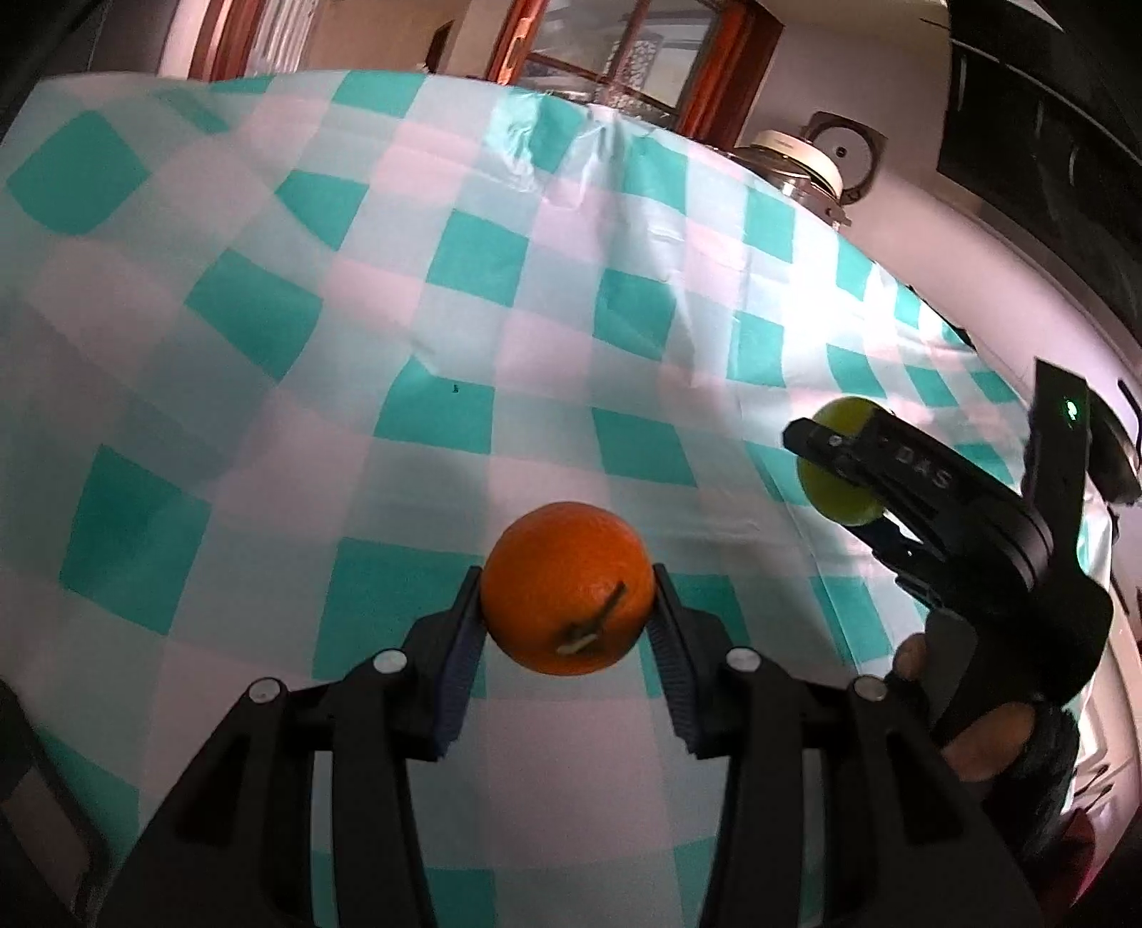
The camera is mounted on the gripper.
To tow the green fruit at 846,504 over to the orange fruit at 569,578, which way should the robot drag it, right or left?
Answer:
left
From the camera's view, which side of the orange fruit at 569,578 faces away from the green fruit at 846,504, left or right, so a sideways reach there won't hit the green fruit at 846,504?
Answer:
left
